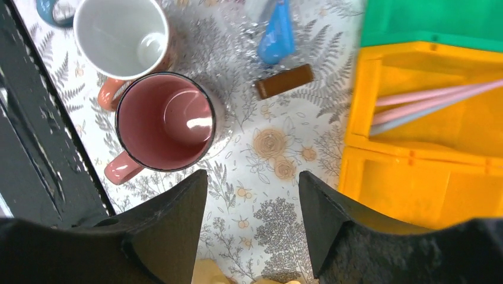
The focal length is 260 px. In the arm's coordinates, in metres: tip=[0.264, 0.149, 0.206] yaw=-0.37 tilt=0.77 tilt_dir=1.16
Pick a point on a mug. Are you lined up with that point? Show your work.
Mug: pixel (177, 127)
Going straight down, the gripper lands at: (249, 143)
Gap right in the image ≈ -0.088 m
Gap up in the image ≈ 0.024 m
Image right, in the arm's axes = (cos(yaw), sin(yaw)) = (cos(-0.37), sin(-0.37)) = (0.932, -0.362)
Image up, in the arm's axes = (-sin(yaw), cos(yaw)) = (0.362, 0.932)
Move = gap right × image right + gap up × image up = -0.088 × (0.932, -0.362) + 0.024 × (0.362, 0.932) = (-0.073, 0.054) m
Target = tip + move = (0.264, 0.149) + (-0.073, 0.054) = (0.191, 0.203) m
Distance to move = √((-0.073)² + 0.054²) = 0.091 m
Lined up (within 0.02 m)? 0.091 ≥ 0.02, so no
